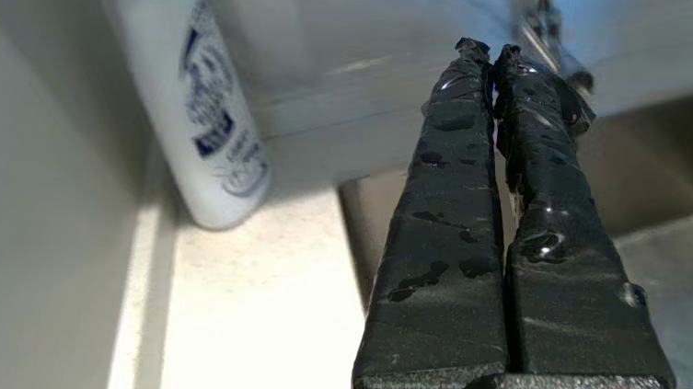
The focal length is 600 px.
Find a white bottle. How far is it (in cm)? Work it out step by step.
Position in the image: (177, 55)
Edges: (140, 96), (229, 61)
Apparent size = √((229 - 140)² + (96 - 61)²) = 96 px
Physical size ≈ 7.8 cm
Distance from the camera = focal length × physical size / apparent size = 600 × 7.8 / 96 = 48.8 cm
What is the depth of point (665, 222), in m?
0.780
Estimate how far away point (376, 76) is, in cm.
66.8
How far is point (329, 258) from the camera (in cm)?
52.4
